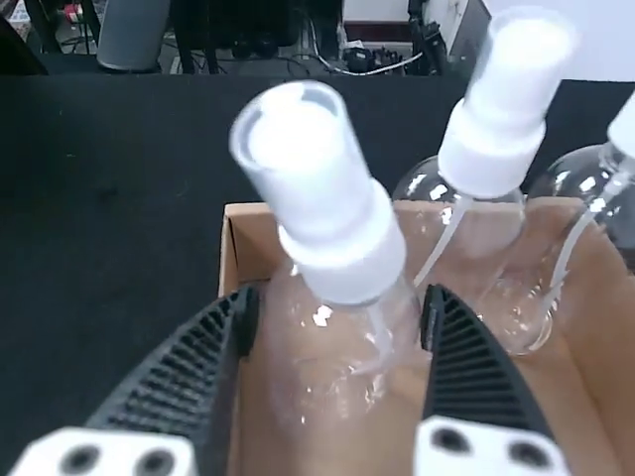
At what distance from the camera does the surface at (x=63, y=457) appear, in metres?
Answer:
0.069 metres
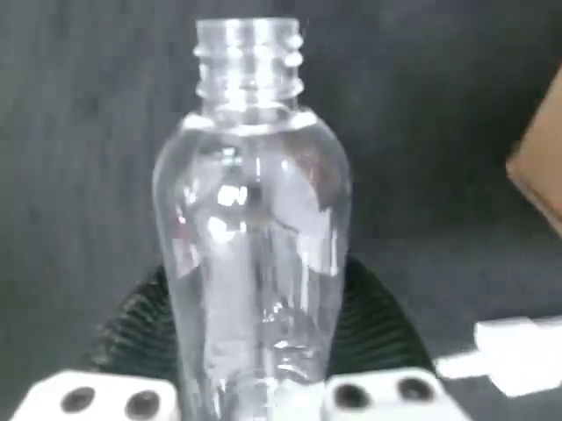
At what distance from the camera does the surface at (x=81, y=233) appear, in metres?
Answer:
0.120 metres
